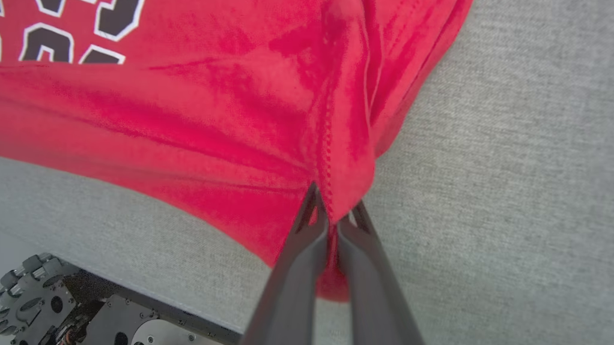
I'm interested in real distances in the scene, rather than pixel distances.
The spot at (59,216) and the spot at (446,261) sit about 216 millimeters from each other.
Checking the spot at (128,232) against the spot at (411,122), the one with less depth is the spot at (411,122).
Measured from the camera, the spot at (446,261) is 120 millimeters away.
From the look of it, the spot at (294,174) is 121 millimeters from the camera.
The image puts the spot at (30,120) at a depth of 150 millimeters.
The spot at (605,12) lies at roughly 97 millimeters from the camera.
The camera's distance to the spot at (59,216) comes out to 182 millimeters.
